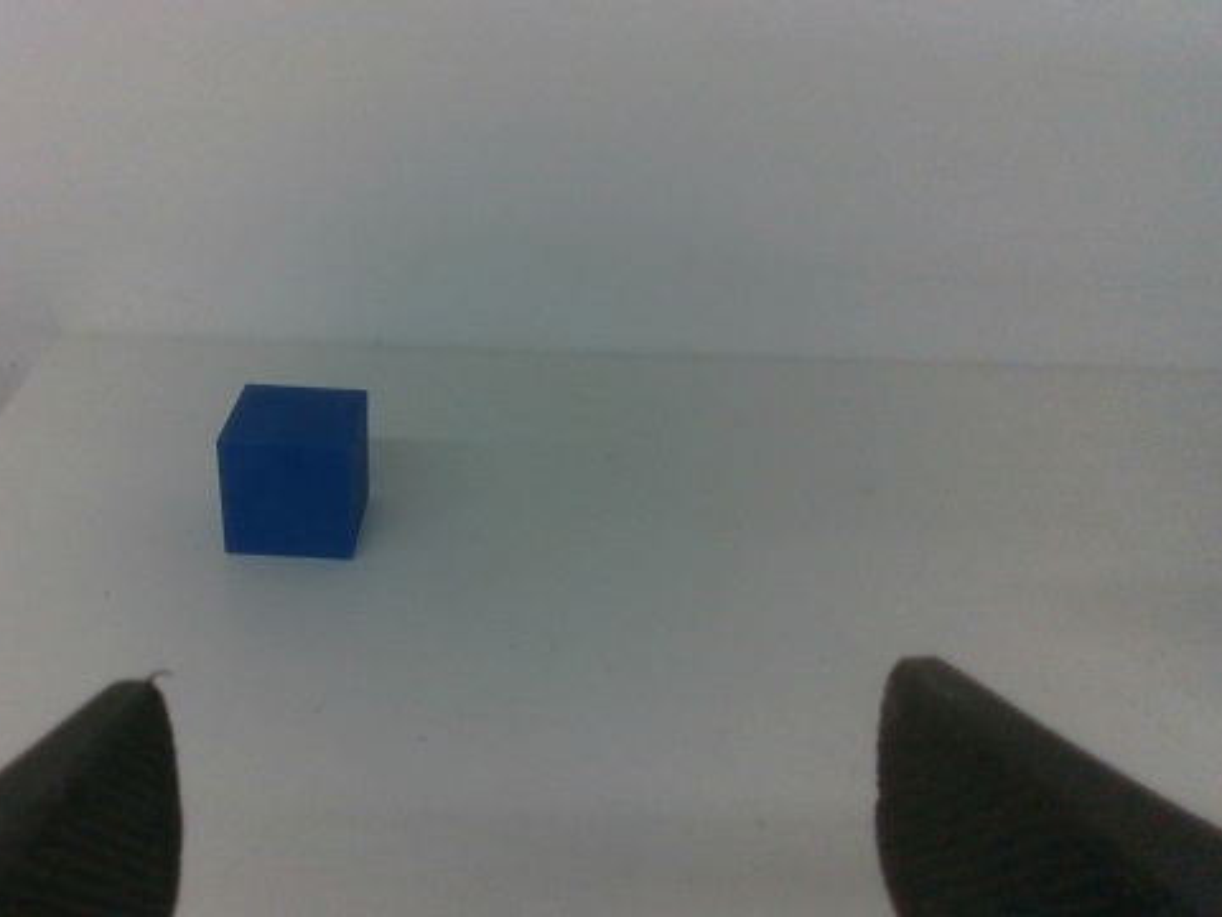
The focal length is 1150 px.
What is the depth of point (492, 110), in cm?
57.9
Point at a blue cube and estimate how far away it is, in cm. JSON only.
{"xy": [294, 441], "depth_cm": 43.3}
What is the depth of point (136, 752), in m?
0.105
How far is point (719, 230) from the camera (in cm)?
61.2
